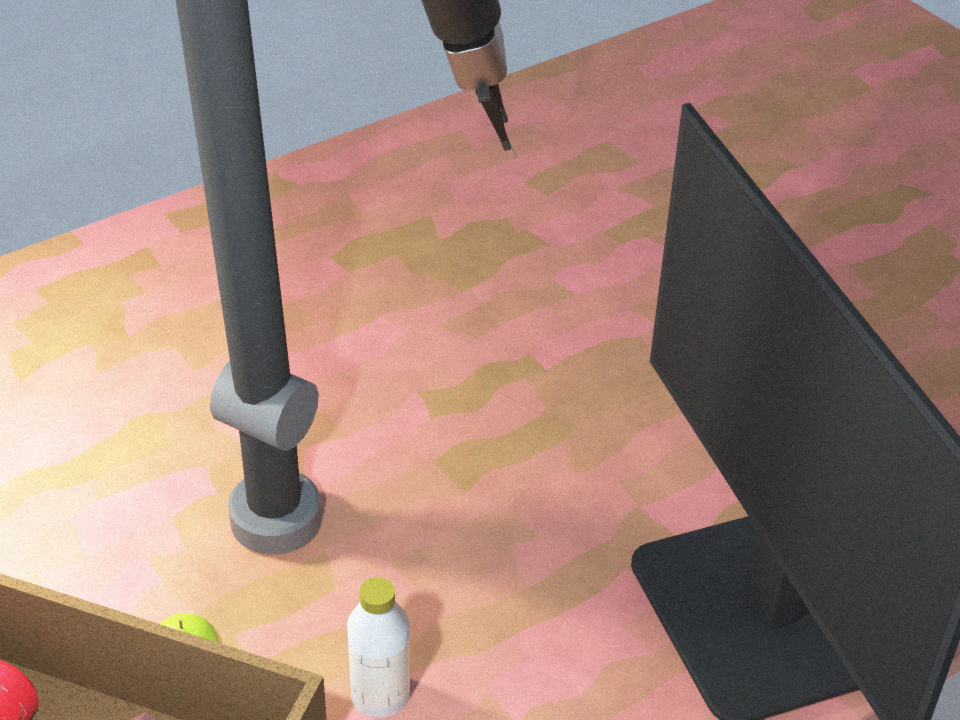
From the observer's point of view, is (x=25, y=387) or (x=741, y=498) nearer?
(x=741, y=498)

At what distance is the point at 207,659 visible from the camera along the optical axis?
135.3 cm

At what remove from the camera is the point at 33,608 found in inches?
55.05

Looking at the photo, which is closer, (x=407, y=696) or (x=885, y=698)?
(x=885, y=698)

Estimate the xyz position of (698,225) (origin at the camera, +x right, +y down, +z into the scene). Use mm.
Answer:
(196, -121, 1445)

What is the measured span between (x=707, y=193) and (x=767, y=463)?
0.243 m

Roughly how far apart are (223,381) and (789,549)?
1.741 feet

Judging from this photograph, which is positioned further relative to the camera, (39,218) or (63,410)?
(39,218)

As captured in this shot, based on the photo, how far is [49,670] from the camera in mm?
1458

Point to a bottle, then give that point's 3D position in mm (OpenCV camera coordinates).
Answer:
[379,651], at (-86, 249, 1377)

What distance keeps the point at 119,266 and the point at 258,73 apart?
196.4 centimetres

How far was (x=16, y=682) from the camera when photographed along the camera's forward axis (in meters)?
1.382

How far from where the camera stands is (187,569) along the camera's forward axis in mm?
1563

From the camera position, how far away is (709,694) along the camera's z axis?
145.7 cm

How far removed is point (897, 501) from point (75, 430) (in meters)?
0.888

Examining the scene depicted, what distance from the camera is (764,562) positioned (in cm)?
149.2

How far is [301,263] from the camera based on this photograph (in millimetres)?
1913

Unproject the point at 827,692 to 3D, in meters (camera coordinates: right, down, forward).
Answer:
(0.315, 0.301, 1.461)
